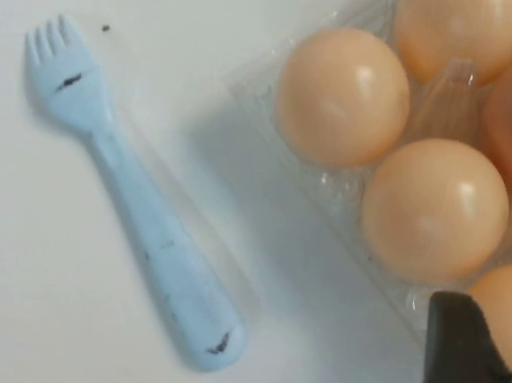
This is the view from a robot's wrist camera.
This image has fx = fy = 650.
> How broad is the egg at [344, 86]? A rough figure will do. Use a full sentence.
The real-world width of the egg at [344, 86] is close to 43 mm.
> Give the 3D distance separating the blue fork at [65, 72] and the egg at [344, 86]. A rough figure will do. Use a full sentence.
In the real scene, the blue fork at [65, 72] and the egg at [344, 86] are separated by 131 mm, point to point.
> Please tell me whether the blue fork or the egg at [344, 86] is farther from the camera. Use a full sentence.
For the blue fork versus the egg at [344, 86], the deeper object is the blue fork.
